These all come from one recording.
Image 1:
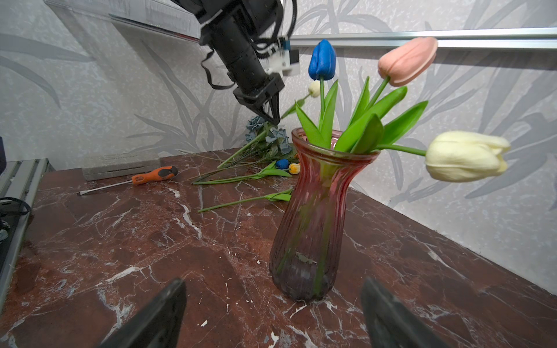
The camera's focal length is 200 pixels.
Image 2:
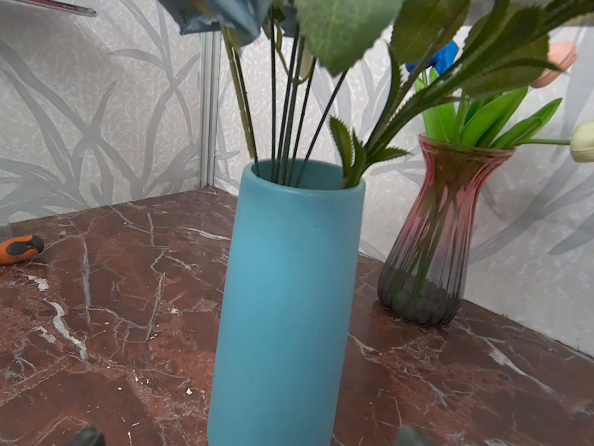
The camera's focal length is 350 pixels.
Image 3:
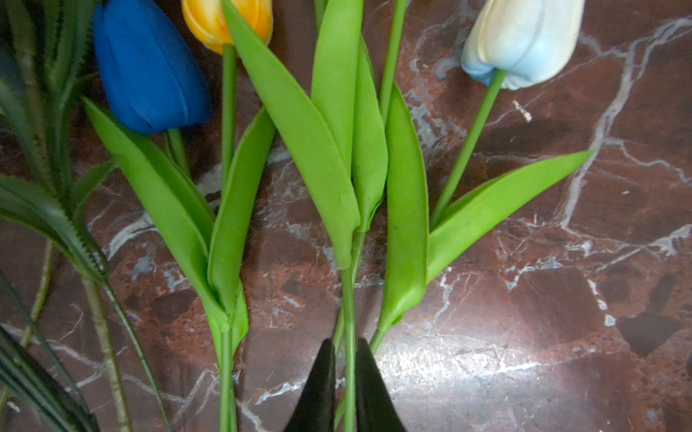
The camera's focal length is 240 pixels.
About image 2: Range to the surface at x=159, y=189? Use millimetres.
865
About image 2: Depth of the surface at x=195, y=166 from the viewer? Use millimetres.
936
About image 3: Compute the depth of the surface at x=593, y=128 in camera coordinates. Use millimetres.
115
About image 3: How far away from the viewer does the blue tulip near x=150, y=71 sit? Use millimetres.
88
